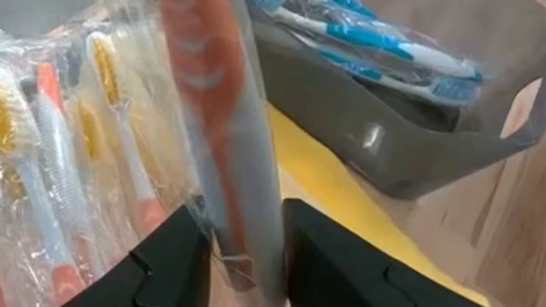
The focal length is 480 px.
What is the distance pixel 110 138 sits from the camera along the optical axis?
0.161 meters

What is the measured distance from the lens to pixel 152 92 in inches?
6.63

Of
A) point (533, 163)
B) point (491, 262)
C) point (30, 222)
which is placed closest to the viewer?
point (30, 222)

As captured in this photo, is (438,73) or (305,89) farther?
(438,73)

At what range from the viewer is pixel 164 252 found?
75mm

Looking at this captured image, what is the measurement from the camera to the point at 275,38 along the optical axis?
271mm

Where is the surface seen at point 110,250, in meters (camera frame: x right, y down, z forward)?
(-0.054, 0.032, 0.152)

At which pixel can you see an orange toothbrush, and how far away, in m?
(208,51), 0.079 m

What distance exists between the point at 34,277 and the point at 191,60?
0.304 feet

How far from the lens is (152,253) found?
7.4 centimetres

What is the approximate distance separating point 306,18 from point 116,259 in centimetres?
19.5

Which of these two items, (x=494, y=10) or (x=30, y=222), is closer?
(x=30, y=222)

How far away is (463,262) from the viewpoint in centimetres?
29.7

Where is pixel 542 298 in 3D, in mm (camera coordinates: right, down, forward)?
(157, 86, 306)

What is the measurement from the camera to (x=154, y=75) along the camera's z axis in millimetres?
169

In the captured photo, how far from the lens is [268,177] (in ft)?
0.302

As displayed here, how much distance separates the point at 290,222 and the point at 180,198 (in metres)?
0.088

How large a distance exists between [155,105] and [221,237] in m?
0.089
